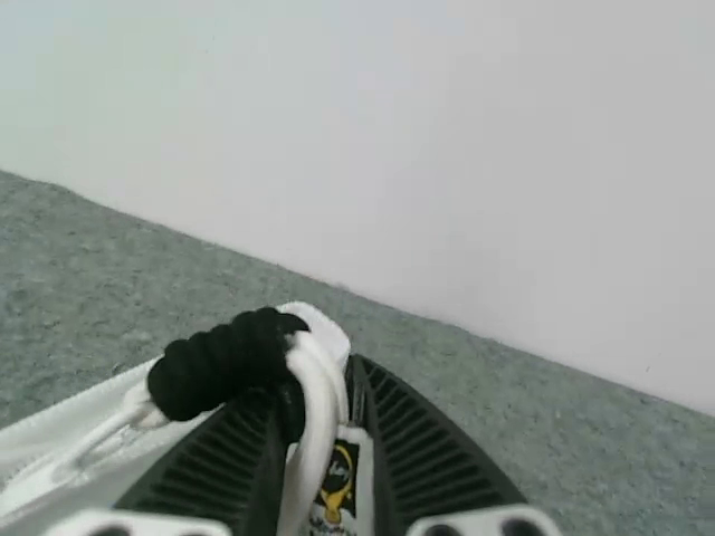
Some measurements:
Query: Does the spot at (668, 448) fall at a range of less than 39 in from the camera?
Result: Yep
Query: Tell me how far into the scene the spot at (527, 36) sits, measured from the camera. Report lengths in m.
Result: The camera is separated from the spot at (527, 36) by 0.369 m.
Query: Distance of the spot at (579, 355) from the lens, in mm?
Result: The estimated depth of the spot at (579, 355) from the camera is 529 mm.
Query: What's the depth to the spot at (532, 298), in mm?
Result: Seen from the camera, the spot at (532, 298) lies at a depth of 503 mm.
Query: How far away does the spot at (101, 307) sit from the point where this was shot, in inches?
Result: In camera coordinates, the spot at (101, 307) has a depth of 16.7 in.
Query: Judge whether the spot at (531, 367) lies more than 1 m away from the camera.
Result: Nope
